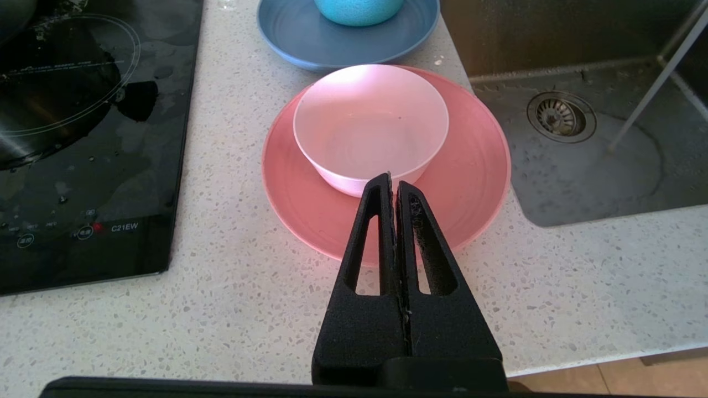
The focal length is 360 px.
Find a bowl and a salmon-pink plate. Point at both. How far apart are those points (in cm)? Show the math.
Bowl: pixel (369, 119), depth ≈ 30.7 cm
Salmon-pink plate: pixel (463, 183), depth ≈ 27.0 cm
Gap in the image plane ≈ 8.9 cm
Depth gap = 30.7 − 27.0 = 3.7 cm
Straight-line distance = √(gap in the image plane² + depth gap²) = √(8.9² + 3.7²) = 9.6 cm
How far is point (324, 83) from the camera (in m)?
0.289
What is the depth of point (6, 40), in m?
0.383
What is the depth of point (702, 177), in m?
0.296
